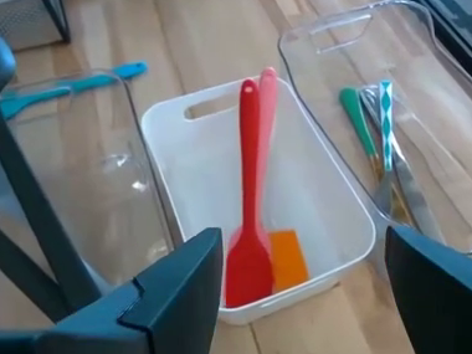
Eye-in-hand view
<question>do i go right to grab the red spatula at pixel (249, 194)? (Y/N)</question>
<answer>N</answer>
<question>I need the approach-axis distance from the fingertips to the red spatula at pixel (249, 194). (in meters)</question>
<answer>0.229 m</answer>
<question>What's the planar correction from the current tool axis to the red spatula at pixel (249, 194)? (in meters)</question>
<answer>0.032 m to the left, 0.082 m down</answer>
